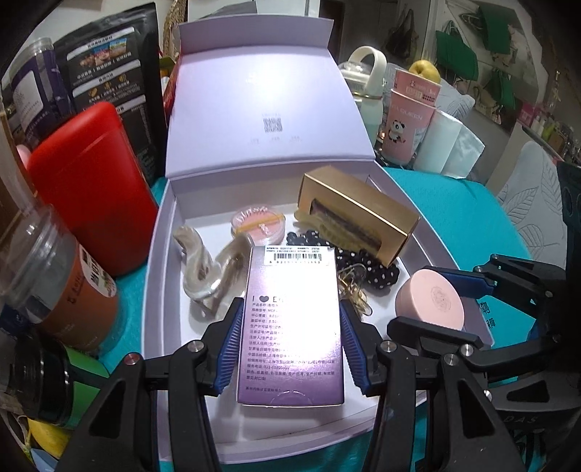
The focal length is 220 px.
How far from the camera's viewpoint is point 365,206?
160 millimetres

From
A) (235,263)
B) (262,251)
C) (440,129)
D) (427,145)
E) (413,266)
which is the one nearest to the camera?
(262,251)

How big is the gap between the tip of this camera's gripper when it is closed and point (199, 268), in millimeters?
69

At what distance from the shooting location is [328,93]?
226 mm

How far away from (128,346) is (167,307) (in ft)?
0.21

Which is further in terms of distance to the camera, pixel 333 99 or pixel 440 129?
pixel 440 129

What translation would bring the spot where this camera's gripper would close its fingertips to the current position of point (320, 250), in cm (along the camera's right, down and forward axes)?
(1.8, -3.2, 0.1)

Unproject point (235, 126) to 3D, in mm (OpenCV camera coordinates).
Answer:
(-56, -123, 200)

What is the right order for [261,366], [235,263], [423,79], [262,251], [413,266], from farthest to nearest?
[423,79], [413,266], [235,263], [262,251], [261,366]

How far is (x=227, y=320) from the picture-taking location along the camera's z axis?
3.75 inches

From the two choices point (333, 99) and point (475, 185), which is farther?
point (475, 185)

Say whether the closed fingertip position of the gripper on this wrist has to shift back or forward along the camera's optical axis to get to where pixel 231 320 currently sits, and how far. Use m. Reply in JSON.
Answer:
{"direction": "back", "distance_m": 0.035}

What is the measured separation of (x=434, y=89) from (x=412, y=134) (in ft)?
0.31

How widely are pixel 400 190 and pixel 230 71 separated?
0.810 ft

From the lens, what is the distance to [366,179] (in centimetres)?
24.4

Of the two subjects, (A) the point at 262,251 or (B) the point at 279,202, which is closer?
(A) the point at 262,251

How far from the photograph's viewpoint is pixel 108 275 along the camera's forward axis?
146 mm

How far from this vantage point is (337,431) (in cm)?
10.9

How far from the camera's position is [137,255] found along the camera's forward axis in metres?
0.18

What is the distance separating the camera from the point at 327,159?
8.44 inches

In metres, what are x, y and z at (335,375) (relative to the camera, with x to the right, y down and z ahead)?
(0.022, 0.061, 0.091)

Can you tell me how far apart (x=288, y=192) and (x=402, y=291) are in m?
0.16

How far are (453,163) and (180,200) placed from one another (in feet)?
1.47

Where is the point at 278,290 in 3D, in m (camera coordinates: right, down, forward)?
(-0.006, 0.024, 0.116)

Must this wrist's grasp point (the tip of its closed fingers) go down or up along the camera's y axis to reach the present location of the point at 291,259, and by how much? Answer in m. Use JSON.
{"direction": "up", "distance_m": 0.027}

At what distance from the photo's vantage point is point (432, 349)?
8.3 cm

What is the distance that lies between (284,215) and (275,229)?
0.106ft
